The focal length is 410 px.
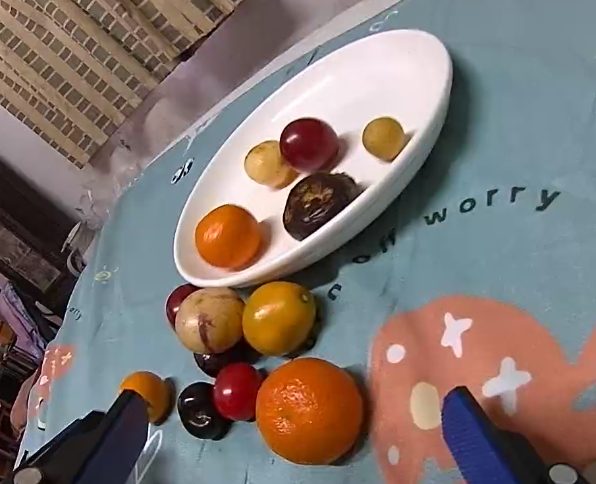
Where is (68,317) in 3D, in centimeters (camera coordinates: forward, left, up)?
(57.3, 37.1, -11.4)

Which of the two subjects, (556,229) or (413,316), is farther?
(413,316)

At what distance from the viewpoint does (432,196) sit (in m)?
0.210

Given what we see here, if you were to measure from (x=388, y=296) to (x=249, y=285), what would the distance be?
7.8cm

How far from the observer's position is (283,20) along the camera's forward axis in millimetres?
982

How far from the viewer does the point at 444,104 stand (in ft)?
0.648

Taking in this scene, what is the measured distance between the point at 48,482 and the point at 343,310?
0.159m

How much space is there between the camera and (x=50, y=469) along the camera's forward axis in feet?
0.218

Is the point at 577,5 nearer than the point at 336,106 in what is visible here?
Yes

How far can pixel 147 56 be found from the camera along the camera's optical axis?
941 millimetres

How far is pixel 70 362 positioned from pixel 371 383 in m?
0.446

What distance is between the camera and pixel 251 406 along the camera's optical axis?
0.636ft

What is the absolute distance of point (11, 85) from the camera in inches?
42.89

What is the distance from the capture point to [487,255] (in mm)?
160

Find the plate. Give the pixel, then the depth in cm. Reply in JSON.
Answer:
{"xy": [369, 58], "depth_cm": 32.3}

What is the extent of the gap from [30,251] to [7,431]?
2568mm

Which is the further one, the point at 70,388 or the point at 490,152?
the point at 70,388

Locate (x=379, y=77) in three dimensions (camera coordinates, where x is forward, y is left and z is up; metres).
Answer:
(0.309, -0.065, 0.136)
